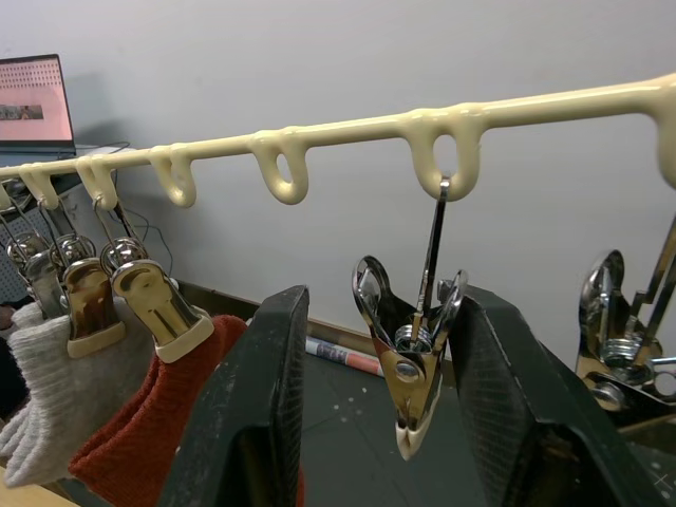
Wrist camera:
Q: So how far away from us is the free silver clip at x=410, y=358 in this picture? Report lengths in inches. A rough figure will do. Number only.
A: 4
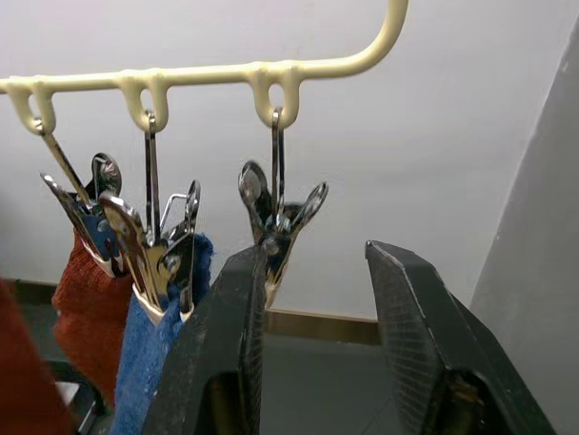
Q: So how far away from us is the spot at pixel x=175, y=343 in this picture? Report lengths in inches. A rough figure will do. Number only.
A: 3
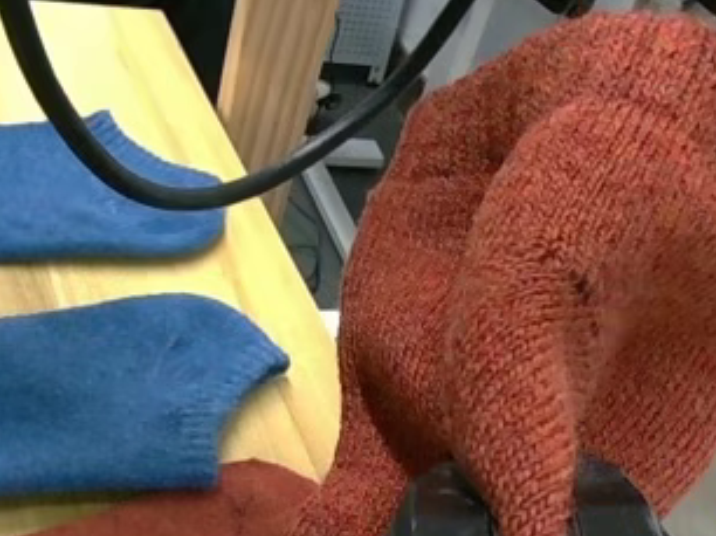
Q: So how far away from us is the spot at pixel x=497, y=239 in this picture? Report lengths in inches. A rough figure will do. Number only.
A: 4
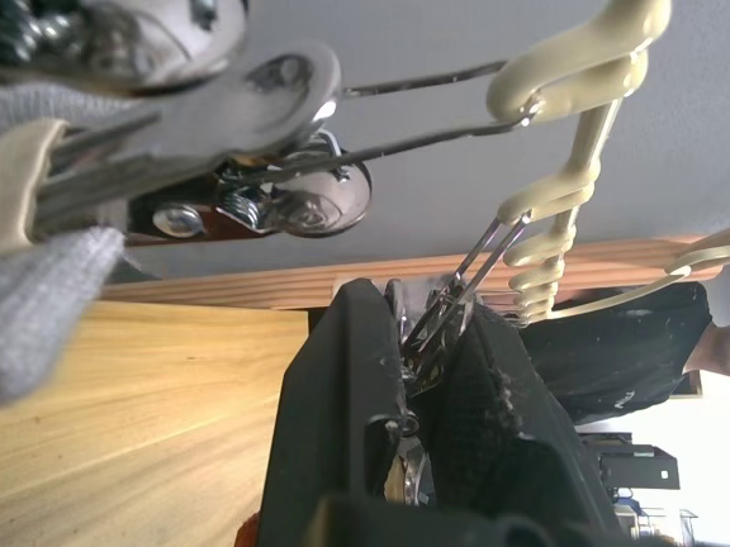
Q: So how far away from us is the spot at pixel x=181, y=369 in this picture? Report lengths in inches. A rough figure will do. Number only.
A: 15
